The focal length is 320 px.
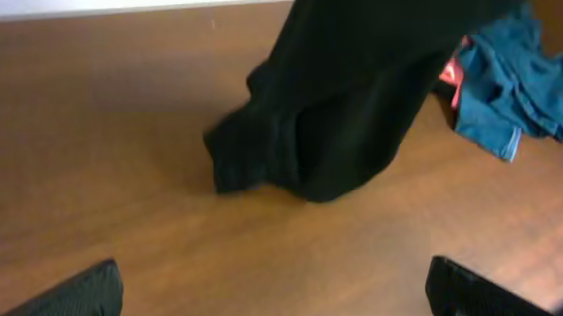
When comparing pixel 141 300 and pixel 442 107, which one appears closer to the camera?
pixel 141 300

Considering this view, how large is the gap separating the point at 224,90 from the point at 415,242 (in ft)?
1.232

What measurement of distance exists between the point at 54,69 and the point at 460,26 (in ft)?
1.759

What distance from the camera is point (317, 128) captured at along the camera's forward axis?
0.308 meters

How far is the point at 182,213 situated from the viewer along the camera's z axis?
397mm

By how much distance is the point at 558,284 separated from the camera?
464mm

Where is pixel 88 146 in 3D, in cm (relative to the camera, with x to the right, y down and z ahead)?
(-25.9, -1.5, 41.7)

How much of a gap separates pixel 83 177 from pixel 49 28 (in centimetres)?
29.9

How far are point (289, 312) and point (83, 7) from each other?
59.2cm

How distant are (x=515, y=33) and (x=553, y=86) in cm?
13.5

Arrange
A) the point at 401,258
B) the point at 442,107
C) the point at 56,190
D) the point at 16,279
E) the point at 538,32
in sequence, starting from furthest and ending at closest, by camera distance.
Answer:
the point at 538,32 > the point at 442,107 > the point at 401,258 > the point at 56,190 > the point at 16,279

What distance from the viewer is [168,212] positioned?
39.3 centimetres

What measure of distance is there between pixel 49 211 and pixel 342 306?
36.7 cm

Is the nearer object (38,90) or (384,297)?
(384,297)

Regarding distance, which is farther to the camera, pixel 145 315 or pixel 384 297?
pixel 384 297

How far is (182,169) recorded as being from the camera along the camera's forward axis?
430 millimetres

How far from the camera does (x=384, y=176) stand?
1.634 feet

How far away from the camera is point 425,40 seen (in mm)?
195

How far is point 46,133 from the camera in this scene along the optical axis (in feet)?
1.356

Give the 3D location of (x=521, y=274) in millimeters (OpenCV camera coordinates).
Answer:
(352, 171, 459)

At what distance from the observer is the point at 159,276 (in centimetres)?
35.2

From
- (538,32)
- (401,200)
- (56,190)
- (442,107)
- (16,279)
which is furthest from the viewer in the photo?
(538,32)

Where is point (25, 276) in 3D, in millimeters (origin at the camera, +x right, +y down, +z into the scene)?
(-270, 126, 323)
